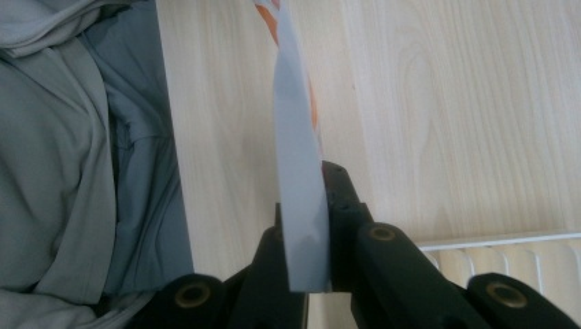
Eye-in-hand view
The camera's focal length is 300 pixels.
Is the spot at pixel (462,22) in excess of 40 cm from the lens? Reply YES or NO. NO.
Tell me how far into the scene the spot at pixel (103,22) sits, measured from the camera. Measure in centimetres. 39.6 cm.
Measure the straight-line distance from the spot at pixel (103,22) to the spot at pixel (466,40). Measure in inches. 17.5 in.
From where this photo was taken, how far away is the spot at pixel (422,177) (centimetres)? 29.8 cm.
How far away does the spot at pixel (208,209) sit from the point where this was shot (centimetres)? 30.4 cm.
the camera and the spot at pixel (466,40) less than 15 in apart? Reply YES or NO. YES.
